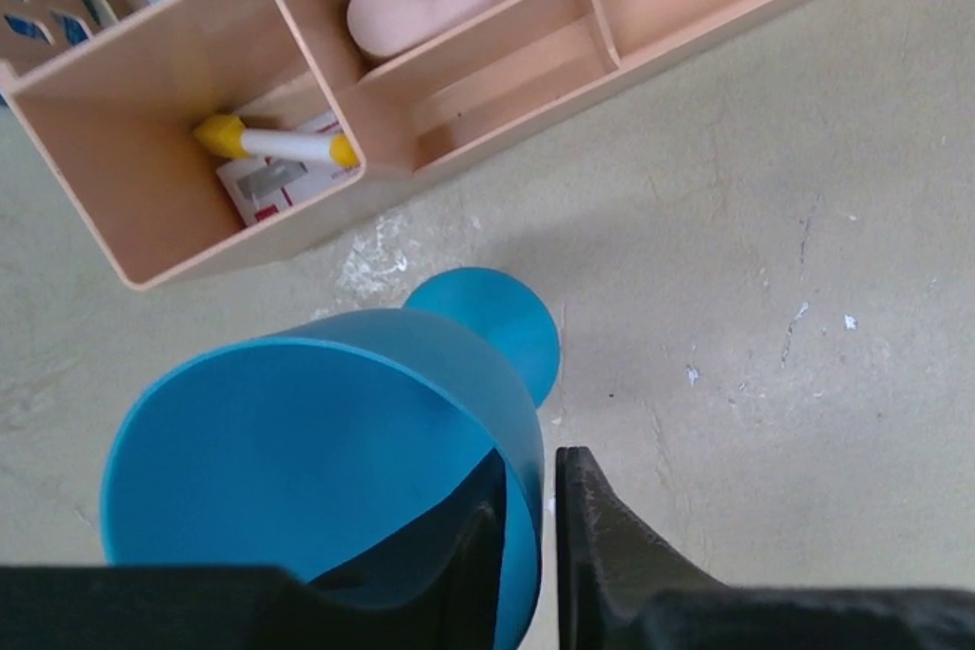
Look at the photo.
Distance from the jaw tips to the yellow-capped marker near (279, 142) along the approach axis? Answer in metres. 0.111 metres.
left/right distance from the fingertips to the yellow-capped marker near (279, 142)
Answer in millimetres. Left by 92 millimetres.
